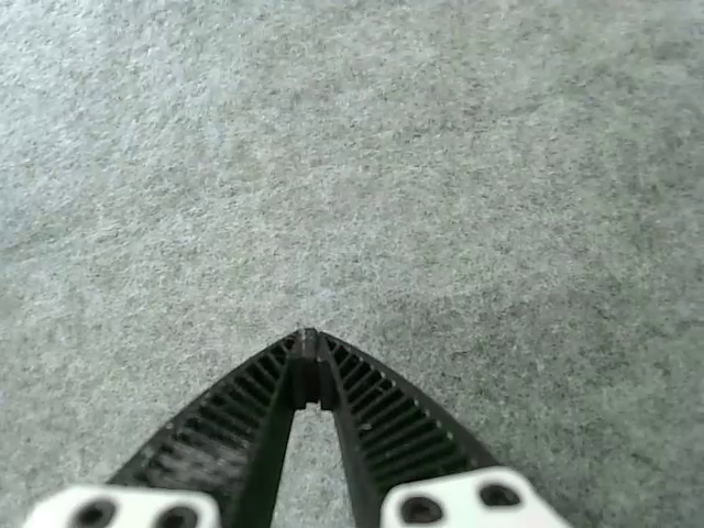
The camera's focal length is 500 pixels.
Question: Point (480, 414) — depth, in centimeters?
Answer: 15 centimeters

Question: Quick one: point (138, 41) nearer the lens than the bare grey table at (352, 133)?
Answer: no

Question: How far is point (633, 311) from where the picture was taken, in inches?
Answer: 6 inches

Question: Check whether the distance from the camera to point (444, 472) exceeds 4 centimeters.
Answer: yes

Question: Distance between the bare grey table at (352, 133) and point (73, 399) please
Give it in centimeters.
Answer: 14 centimeters

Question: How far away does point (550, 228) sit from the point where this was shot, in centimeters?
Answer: 16 centimeters

